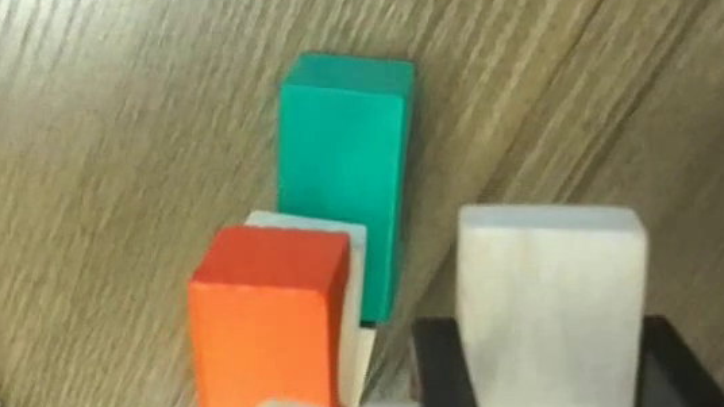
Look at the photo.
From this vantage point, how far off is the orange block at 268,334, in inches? Approx. 8.1in.
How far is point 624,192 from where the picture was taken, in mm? Approx. 260mm.
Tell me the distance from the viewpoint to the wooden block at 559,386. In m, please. Approx. 0.165m.
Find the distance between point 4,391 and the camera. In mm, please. Approx. 311mm.
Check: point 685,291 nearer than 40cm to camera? Yep.
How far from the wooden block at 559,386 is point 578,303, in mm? Approx. 15mm.
